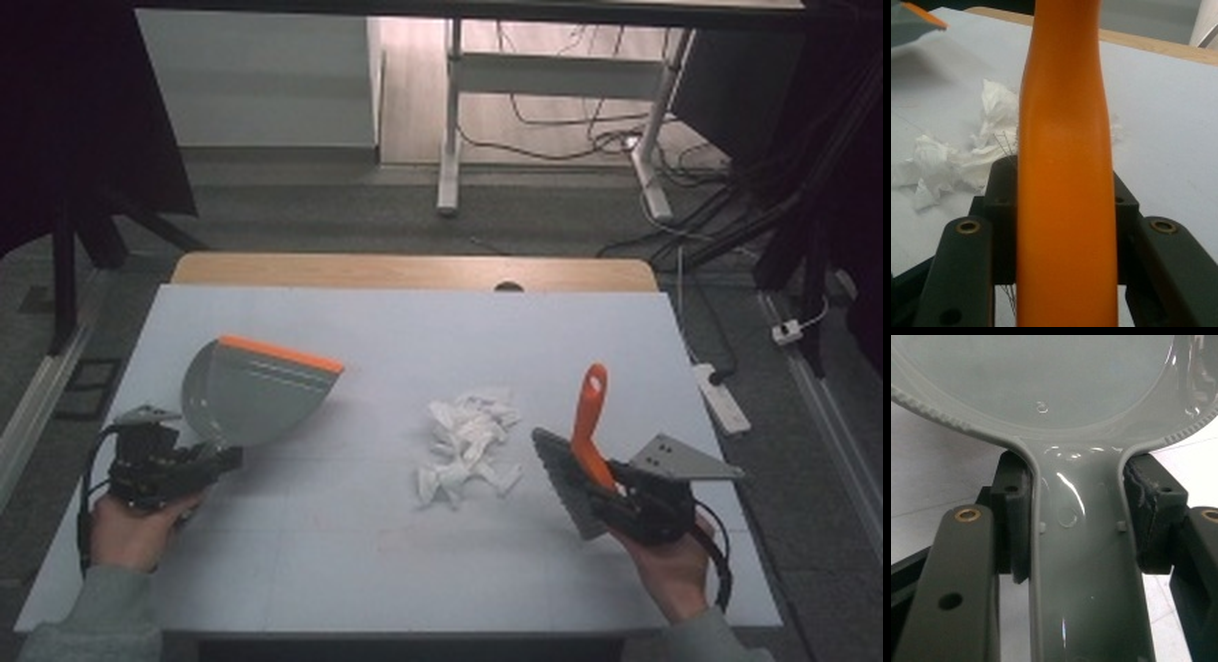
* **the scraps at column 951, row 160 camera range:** 21.0 centimeters
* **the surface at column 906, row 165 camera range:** 22.2 centimeters
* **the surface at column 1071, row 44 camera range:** 8.0 centimeters
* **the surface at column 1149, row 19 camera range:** 160.6 centimeters
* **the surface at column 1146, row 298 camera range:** 7.1 centimeters
